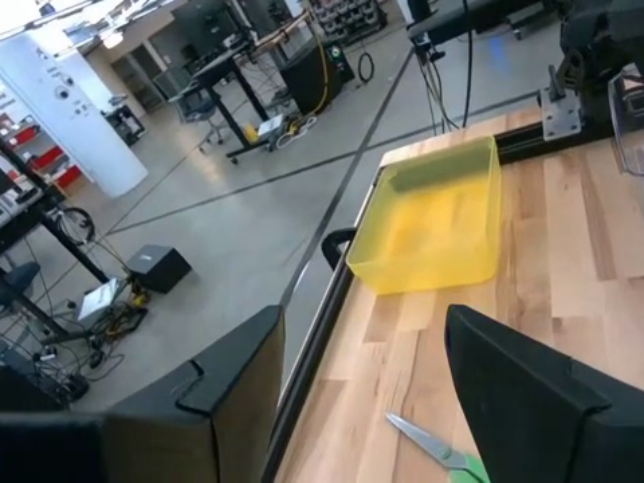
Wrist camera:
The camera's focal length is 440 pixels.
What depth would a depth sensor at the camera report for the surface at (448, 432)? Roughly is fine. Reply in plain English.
The z-distance from the camera to the surface at (448, 432) is 0.4 m.

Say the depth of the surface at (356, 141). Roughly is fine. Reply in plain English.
The surface at (356, 141) has a depth from the camera of 3.6 m.

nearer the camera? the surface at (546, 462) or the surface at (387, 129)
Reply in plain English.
For the surface at (546, 462) versus the surface at (387, 129), closer to the camera is the surface at (546, 462).

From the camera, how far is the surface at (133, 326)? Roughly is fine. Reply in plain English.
Along the camera's viewing axis, the surface at (133, 326) is 3.0 m out.

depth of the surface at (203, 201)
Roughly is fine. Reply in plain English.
The surface at (203, 201) sits 4.4 m from the camera.

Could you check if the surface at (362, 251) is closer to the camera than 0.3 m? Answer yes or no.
No

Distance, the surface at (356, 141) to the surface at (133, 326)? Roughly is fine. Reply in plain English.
The estimated distance from the surface at (133, 326) to the surface at (356, 141) is 2.2 m.

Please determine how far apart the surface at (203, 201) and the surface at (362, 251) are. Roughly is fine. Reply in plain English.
The estimated distance from the surface at (362, 251) to the surface at (203, 201) is 4.0 m.

